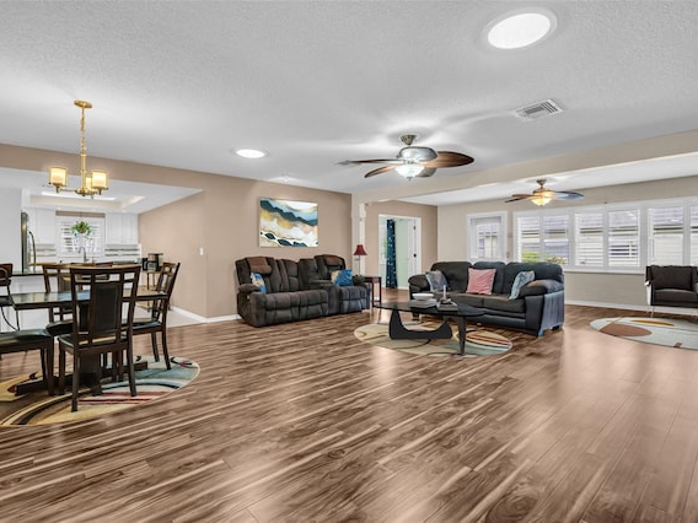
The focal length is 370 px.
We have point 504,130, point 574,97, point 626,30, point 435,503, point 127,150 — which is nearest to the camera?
point 435,503

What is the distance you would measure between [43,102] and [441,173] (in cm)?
510

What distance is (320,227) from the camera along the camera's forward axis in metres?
7.73

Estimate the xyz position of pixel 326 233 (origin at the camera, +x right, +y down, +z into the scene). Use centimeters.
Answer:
(-47, -58, 783)

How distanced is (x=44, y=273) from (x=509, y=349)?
211 inches

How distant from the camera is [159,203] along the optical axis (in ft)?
25.9

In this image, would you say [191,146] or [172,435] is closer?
[172,435]

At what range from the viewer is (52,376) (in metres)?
3.03

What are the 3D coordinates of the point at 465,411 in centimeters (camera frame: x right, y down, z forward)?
(83, 107, 262)

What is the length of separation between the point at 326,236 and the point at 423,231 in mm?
3688

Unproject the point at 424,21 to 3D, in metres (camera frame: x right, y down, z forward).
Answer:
(0.44, -1.40, 2.14)

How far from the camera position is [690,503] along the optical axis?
5.34 ft

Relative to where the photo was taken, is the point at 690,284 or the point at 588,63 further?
the point at 690,284

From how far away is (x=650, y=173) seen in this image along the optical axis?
245 inches

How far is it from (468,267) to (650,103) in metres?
3.51

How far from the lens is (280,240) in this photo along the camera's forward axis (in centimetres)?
712

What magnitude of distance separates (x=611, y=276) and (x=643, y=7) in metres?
6.79

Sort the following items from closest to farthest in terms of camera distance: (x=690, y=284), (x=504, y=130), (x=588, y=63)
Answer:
(x=588, y=63) → (x=504, y=130) → (x=690, y=284)

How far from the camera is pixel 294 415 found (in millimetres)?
2615

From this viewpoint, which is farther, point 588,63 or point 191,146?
point 191,146

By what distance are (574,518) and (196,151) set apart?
5176 millimetres

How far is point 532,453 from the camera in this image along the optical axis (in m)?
2.06

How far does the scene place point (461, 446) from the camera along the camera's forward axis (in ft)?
7.08
